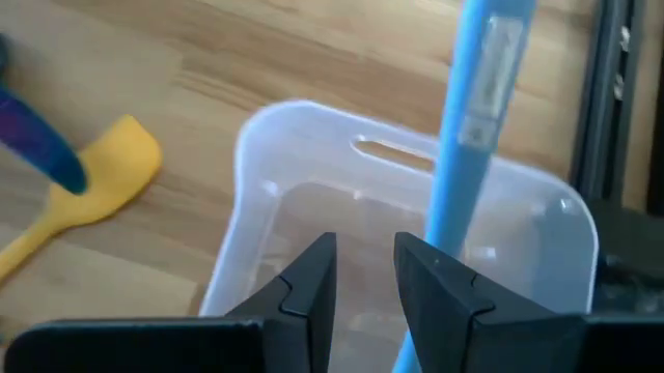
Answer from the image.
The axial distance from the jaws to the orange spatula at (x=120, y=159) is 9.1 centimetres.
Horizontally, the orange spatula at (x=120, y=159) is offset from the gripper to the left.
